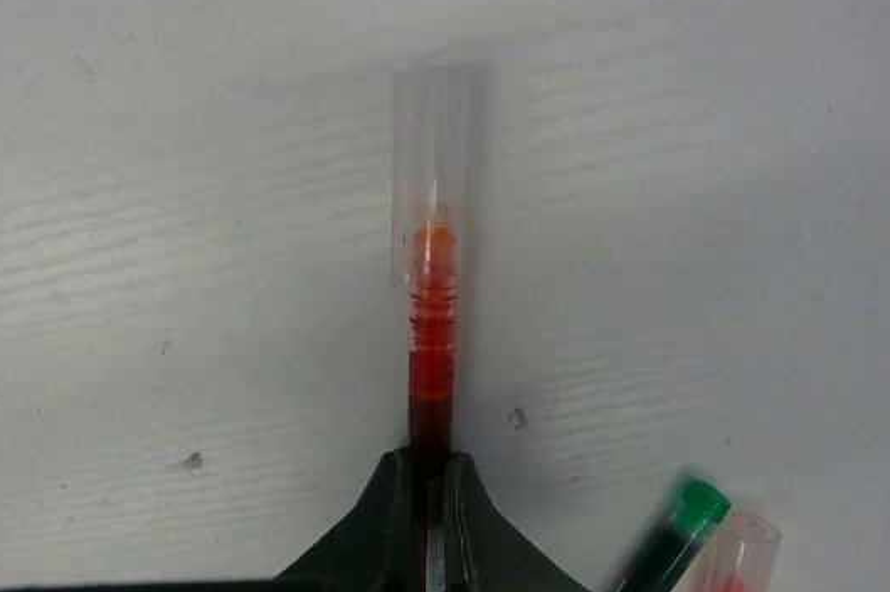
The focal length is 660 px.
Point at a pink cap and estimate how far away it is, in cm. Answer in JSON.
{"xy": [741, 554], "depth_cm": 15.1}
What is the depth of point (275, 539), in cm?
15.9
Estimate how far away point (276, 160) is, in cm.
13.5
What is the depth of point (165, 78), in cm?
13.1
